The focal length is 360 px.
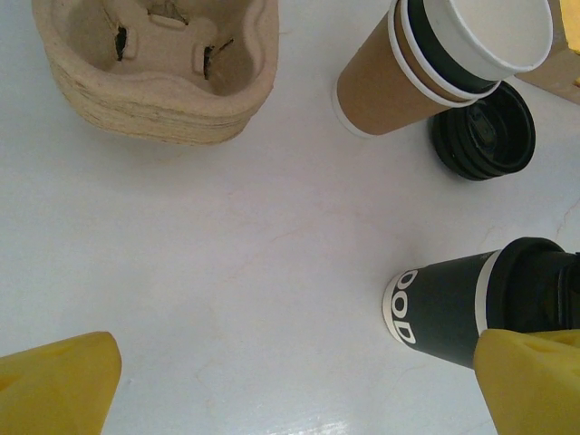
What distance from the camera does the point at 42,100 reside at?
210 millimetres

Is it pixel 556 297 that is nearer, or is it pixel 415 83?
pixel 556 297

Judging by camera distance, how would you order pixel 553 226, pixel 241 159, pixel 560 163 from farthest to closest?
pixel 560 163 > pixel 553 226 > pixel 241 159

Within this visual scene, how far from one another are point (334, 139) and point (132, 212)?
0.545ft

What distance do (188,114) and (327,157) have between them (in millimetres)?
149

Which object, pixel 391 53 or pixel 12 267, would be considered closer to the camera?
pixel 12 267

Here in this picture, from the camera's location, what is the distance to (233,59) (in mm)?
190

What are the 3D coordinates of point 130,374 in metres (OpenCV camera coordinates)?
(-0.093, 0.092, 0.205)

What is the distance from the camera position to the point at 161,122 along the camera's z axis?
168 millimetres

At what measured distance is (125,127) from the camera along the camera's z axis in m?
0.174

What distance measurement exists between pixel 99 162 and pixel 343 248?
0.594 ft

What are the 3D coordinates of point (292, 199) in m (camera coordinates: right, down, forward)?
(0.001, -0.013, 0.269)

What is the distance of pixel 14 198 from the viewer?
196 millimetres

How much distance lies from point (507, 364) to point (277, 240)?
0.615ft

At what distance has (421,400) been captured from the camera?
0.288 meters

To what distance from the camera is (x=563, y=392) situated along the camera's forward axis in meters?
0.065

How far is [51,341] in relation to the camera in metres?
0.192

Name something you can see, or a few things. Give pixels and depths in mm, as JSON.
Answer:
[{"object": "lidded coffee cup", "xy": [444, 308], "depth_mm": 218}]
